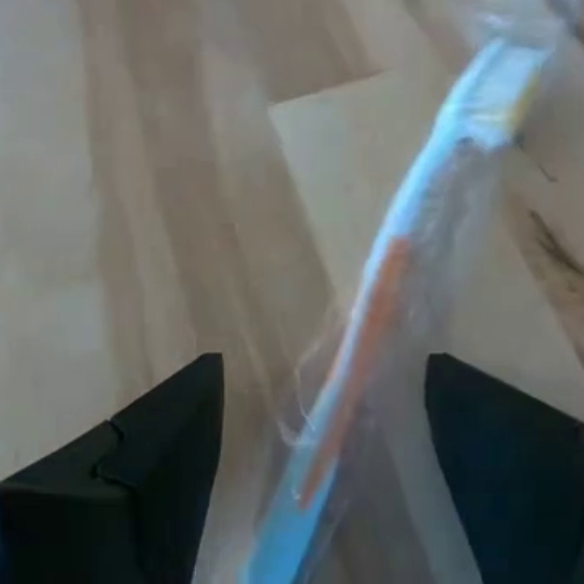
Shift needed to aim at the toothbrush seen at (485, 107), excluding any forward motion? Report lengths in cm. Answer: 4.0 cm to the right and 5.5 cm up
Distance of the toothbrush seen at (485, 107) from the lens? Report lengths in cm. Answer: 12.6 cm
